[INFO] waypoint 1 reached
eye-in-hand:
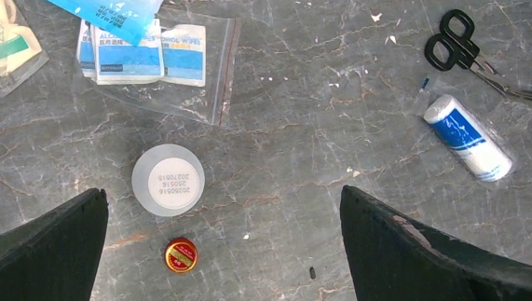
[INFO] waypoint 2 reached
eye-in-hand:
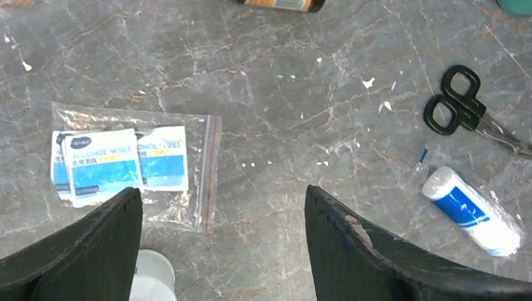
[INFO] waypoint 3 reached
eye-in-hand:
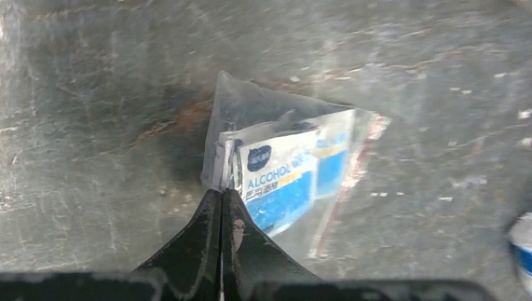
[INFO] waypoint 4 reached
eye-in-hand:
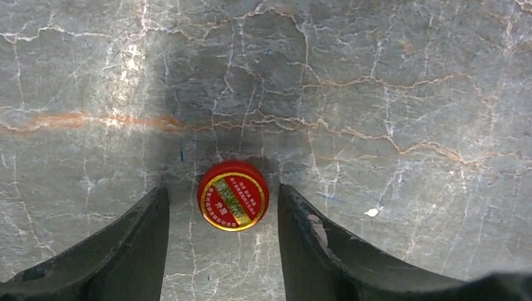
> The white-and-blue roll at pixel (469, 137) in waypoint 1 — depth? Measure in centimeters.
36.1 centimeters
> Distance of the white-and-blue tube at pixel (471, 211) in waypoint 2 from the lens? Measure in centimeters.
33.2 centimeters
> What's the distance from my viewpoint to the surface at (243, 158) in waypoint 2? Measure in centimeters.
31.9 centimeters
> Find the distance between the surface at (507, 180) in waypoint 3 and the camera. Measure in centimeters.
30.6 centimeters
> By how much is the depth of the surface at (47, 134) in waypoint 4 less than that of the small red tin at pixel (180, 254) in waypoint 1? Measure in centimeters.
16.8 centimeters
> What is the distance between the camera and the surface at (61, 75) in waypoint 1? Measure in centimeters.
29.3 centimeters
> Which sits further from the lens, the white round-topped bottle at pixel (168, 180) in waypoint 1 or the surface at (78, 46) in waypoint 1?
the surface at (78, 46) in waypoint 1
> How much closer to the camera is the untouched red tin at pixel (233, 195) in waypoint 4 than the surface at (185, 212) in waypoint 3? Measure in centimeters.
5.0 centimeters
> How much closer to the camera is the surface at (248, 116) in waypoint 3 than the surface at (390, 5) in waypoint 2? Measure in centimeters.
16.4 centimeters
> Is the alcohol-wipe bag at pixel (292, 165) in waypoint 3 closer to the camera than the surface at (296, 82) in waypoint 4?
nope
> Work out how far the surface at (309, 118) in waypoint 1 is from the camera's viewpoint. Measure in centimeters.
35.0 centimeters
